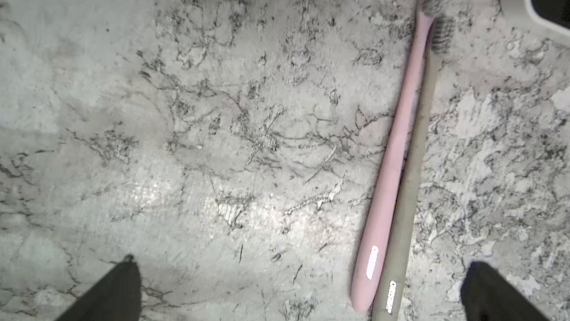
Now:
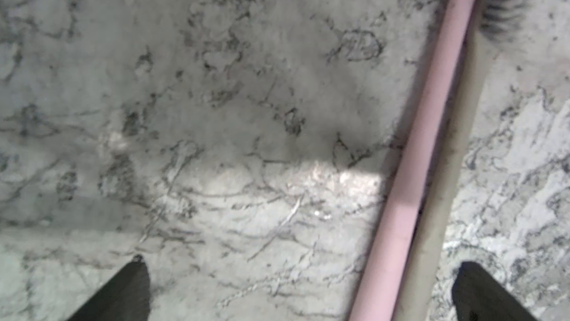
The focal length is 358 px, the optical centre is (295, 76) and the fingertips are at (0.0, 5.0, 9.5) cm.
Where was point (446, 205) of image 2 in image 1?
[421, 153]
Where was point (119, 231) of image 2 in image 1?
[236, 155]
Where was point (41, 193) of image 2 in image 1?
[201, 129]
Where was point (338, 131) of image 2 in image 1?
[358, 104]
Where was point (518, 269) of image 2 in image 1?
[472, 208]
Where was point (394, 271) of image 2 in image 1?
[390, 195]
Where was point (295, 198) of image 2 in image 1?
[334, 144]
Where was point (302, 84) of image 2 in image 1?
[340, 76]
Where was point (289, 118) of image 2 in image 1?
[332, 95]
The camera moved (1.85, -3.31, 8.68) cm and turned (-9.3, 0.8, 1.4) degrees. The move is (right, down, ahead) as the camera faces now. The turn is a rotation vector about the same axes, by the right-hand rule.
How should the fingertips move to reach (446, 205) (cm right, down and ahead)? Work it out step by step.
Match in image 1: (421, 153)
Lens distortion: small
Without the rotation = (421, 153) rotated by (9.3, -0.8, -1.4) degrees = (414, 91)
Disparity in y = 91 − 205 = -114 px
Pixels from centre = 91 − 76 = 15 px
Depth = (focal length × move down − pixels from centre × move ahead) ÷ disparity = (358 × (-3.31) − 15 × 8.68) ÷ (-114) = (-1184.98 − 130.2) ÷ (-114) = -1315.18 ÷ (-114) = 11.5 cm
Right of the camera ≈ 4.8 cm
Down from the camera ≈ 3.9 cm
Offset = (right, down, depth) − fingertips = (4.8, 3.9, 11.5) − (0.0, 5.0, 9.5) = (4.8, -1.1, 2.0) cm
Between the fingers? no
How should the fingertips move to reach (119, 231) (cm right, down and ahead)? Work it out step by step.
Match in image 1: (236, 155)
Lens distortion: small
Without the rotation = (236, 155) rotated by (9.3, -0.8, -1.4) degrees = (233, 97)
Disparity in y = 97 − 231 = -134 px
Pixels from centre = 97 − 76 = 21 px
Depth = (focal length × move down − pixels from centre × move ahead) ÷ disparity = (358 × (-3.31) − 21 × 8.68) ÷ (-134) = (-1184.98 − 182.28) ÷ (-134) = -1367.26 ÷ (-134) = 10.2 cm
Right of the camera ≈ -5.0 cm
Down from the camera ≈ 4.1 cm
Offset = (right, down, depth) − fingertips = (-5.0, 4.1, 10.2) − (0.0, 5.0, 9.5) = (-5.0, -0.9, 0.7) cm
Between the fingers? maybe
